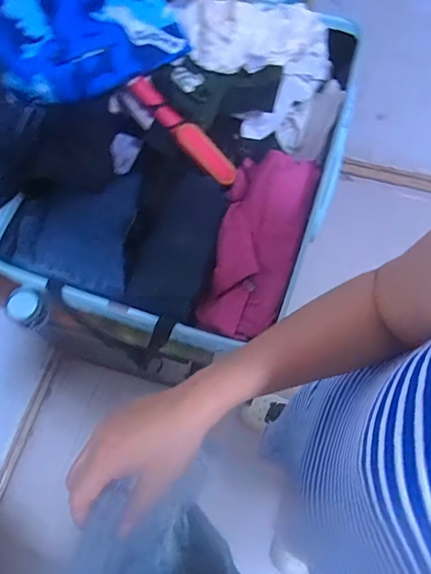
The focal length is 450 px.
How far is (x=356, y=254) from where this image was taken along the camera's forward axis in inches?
70.98

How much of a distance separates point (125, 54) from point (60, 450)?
1.170 m

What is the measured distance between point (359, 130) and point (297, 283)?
2.033 ft

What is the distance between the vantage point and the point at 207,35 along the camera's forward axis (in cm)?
74.3

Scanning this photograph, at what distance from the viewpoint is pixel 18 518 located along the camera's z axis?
1257 mm

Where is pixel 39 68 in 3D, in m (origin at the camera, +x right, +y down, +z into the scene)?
(-0.258, -0.321, 0.664)

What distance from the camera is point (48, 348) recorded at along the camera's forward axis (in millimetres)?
1415

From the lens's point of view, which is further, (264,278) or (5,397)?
(5,397)

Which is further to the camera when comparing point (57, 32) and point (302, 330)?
point (57, 32)

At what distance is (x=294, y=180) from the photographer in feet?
2.362

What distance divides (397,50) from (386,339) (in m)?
1.123

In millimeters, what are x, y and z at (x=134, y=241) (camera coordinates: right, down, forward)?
(-144, -81, 799)

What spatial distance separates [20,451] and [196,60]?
116.5cm

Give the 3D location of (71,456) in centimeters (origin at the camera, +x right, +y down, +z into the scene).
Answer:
(-45.1, 53.2, 141.6)

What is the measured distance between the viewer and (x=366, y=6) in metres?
1.111

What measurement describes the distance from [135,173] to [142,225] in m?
0.095

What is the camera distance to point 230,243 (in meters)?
0.673

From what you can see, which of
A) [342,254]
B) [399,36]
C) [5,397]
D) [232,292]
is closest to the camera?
[232,292]

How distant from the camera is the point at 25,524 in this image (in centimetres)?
125.6

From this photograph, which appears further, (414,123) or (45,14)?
(414,123)

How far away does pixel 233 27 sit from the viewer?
0.730 m

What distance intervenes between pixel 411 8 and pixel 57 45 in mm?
883

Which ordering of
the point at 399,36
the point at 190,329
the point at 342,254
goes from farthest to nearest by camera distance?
the point at 342,254 > the point at 399,36 > the point at 190,329
